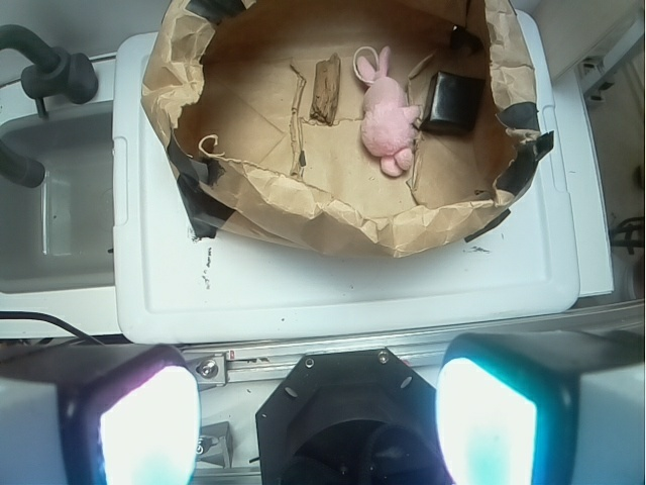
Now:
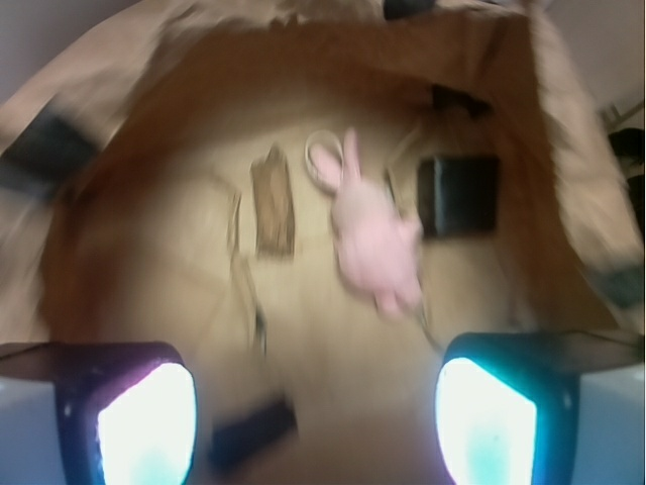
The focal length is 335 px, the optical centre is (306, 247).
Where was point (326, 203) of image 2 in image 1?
[361, 94]
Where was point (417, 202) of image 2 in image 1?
[424, 106]
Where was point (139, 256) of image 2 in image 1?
[234, 105]
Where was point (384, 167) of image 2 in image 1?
[406, 80]
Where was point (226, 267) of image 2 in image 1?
[287, 122]
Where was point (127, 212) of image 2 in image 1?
[232, 78]
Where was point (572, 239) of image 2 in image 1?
[493, 94]
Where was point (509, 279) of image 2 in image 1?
[479, 170]
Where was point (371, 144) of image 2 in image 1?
[401, 64]
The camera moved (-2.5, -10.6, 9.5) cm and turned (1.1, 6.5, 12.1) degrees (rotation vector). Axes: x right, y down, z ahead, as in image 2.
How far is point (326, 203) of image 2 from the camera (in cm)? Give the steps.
Same point in image 1: (361, 94)
Lens distortion: small
With the camera's turn undone = (361, 94) rotated by (-1.1, -6.5, -12.1) degrees = (291, 99)
Shift in y = 99 - 203 = -104 px
Pixels from centre = 99 - 247 = -148 px
Depth = (focal length * move down - pixels from centre * move ahead) / shift = (335 * (-10.6) - (-148) * 9.5) / (-104) = (-3551 - (-1406)) / (-104) = -2145 / (-104) = 20.6 cm
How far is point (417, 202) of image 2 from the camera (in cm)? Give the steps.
Same point in image 1: (424, 106)
Lens distortion: small
With the camera's turn undone = (424, 106) rotated by (-1.1, -6.5, -12.1) degrees = (352, 100)
Shift in y = 100 - 202 = -102 px
Pixels from centre = 100 - 247 = -147 px
Depth = (focal length * move down - pixels from centre * move ahead) / shift = (335 * (-10.6) - (-147) * 9.5) / (-102) = (-3551 - (-1396.5)) / (-102) = -2154.5 / (-102) = 21.1 cm
